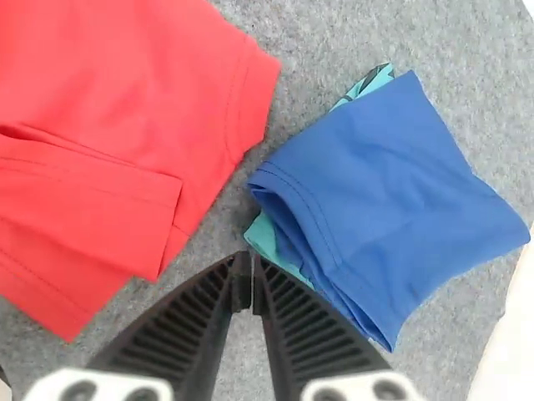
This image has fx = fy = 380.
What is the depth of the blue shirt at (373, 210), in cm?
26.7
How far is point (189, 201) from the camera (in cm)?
24.3
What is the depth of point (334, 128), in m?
0.256
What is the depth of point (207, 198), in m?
0.249
